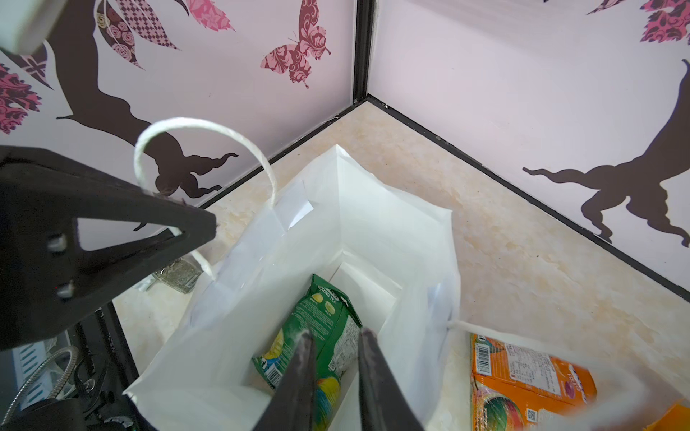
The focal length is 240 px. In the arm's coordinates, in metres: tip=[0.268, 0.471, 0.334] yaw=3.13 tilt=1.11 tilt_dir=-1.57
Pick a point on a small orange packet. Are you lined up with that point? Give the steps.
Small orange packet: at (528, 387)
Going straight down, the gripper lands at: (339, 381)
Offset right in the image ≈ 0.246 m
Offset up in the image ≈ -0.007 m
Image right, in the arm's axes = (cos(yaw), sin(yaw)) = (cos(3.13), sin(3.13)) = (-1.000, 0.012)
Image up, in the arm's axes = (-sin(yaw), cos(yaw)) = (-0.012, -1.000)
Move = offset right × image right + offset up × image up = 0.246 × (-1.000, 0.012) + (-0.007) × (-0.012, -1.000) = (-0.246, 0.010) m
Target = tip + move = (0.268, 0.471) + (-0.246, 0.010) = (0.022, 0.481) m
Length of the move = √((-0.246)² + 0.010²) = 0.246 m
Lined up (within 0.02 m)? 0.246 ≥ 0.02, so no
